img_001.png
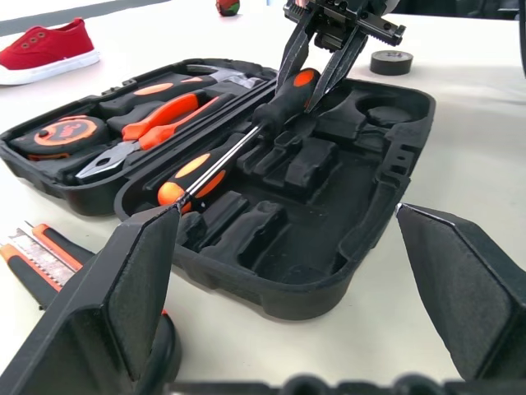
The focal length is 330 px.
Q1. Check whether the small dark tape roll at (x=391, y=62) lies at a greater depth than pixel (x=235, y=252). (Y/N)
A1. Y

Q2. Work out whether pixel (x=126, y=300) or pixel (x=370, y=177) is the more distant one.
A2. pixel (x=370, y=177)

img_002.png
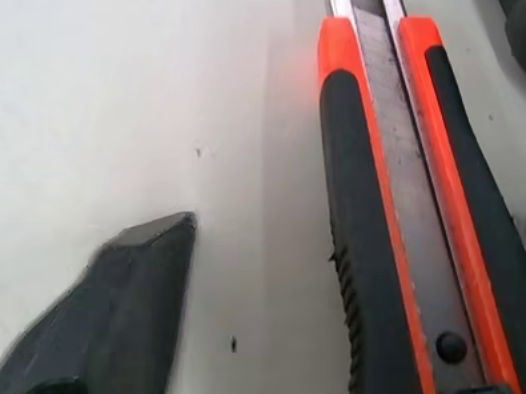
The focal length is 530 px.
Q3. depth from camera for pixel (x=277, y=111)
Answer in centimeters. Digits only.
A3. 11.7

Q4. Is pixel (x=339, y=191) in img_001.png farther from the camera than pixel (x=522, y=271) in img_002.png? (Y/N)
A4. Y

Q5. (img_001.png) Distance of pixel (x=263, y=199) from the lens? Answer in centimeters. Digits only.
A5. 21.1

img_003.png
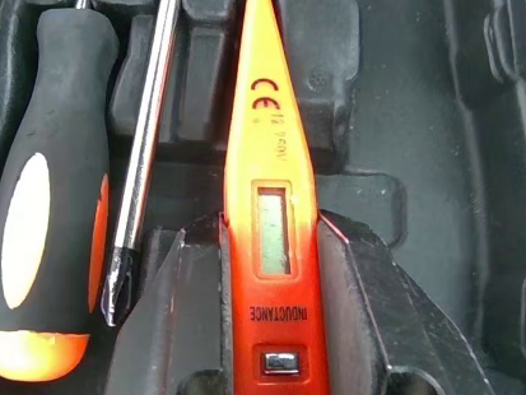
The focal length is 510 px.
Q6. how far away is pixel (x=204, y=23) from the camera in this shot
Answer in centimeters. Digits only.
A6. 11.9

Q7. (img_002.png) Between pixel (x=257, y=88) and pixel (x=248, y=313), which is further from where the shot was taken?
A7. pixel (x=257, y=88)

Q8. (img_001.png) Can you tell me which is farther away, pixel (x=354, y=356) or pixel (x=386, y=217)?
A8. pixel (x=386, y=217)

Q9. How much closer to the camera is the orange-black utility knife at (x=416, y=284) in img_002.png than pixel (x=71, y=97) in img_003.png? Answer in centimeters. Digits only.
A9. 2.7

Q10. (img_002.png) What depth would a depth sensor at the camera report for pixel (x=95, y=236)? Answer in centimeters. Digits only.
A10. 10.4

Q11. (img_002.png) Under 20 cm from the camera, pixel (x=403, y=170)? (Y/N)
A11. Y

